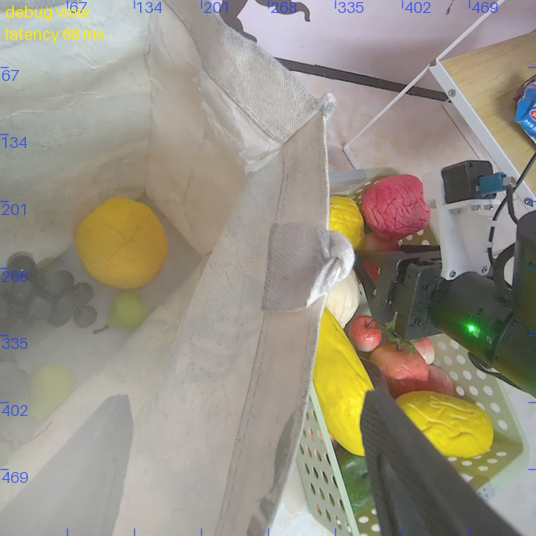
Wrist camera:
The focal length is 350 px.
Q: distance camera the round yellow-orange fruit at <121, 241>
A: About 27.5 cm
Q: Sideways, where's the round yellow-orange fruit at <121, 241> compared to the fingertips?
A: Left 9.4 cm
